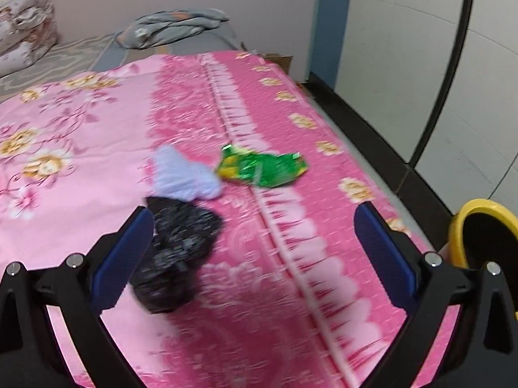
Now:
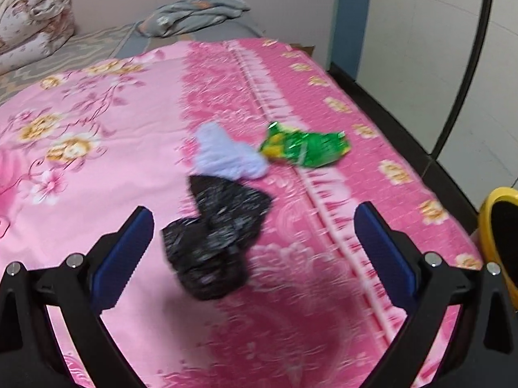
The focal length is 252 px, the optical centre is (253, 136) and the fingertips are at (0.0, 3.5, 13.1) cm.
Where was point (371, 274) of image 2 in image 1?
[320, 295]
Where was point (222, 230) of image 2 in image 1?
[168, 250]
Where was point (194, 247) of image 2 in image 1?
[143, 265]
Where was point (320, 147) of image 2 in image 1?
[274, 169]
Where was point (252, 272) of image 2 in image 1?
[201, 289]
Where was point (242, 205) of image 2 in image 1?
[194, 226]
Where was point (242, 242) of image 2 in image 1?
[191, 261]
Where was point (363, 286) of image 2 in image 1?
[309, 306]
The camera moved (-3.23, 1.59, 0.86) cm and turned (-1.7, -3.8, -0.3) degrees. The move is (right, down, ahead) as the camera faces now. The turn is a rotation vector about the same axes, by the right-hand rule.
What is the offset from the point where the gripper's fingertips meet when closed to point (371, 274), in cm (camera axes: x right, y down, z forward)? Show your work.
Same point in image 1: (320, 295)
Lens distortion: too large to triangulate
Estimated depth: about 17.5 cm
Right of the camera: about 10.2 cm
Down from the camera: about 11.9 cm
Offset = (right, down, depth) - fingertips = (10.2, 11.9, 17.5) - (0.0, 3.5, 13.1) = (10.2, 8.4, 4.4) cm
Between the fingers? no
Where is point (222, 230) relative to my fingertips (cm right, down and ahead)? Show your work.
Same point in image 1: (168, 250)
Lens distortion: too large to triangulate
Estimated depth: about 18.3 cm
Right of the camera: about -2.4 cm
Down from the camera: about 7.2 cm
Offset = (right, down, depth) - fingertips = (-2.4, 7.2, 18.3) - (0.0, 3.5, 13.1) = (-2.4, 3.7, 5.2) cm
Between the fingers? no
